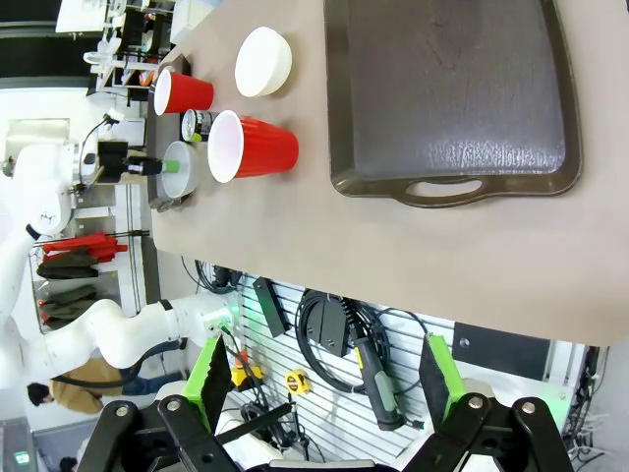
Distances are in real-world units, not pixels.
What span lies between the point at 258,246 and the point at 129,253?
358.1cm

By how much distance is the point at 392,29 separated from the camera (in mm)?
362

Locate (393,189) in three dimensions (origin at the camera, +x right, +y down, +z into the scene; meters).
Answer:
(0.081, -0.060, 0.382)

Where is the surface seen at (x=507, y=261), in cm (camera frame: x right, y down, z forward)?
(18.0, 1.7, 31.0)

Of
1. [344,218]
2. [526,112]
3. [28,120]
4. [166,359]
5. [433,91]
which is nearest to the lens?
[526,112]

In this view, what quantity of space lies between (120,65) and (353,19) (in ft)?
8.735

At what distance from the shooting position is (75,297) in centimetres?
323.2

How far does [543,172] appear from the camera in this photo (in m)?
0.272

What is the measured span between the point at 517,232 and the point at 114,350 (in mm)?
874

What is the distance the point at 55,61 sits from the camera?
273.8cm

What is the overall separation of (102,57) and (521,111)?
9.751 ft

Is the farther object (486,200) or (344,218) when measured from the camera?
(344,218)

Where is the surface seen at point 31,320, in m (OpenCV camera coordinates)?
(-3.126, 0.829, 2.918)

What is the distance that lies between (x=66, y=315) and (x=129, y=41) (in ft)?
9.384

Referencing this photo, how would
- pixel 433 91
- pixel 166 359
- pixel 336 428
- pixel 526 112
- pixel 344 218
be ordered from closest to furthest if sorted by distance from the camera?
pixel 526 112, pixel 433 91, pixel 344 218, pixel 336 428, pixel 166 359

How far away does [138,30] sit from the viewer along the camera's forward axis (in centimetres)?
222.9

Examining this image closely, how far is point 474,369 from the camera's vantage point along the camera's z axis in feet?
1.565

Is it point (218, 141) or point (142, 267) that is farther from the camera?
point (142, 267)

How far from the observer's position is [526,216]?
29.0 centimetres

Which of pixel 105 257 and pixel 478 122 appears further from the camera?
pixel 105 257

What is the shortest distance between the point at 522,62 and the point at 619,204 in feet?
0.510

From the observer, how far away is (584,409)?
878 mm

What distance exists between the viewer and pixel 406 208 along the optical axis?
0.390 meters
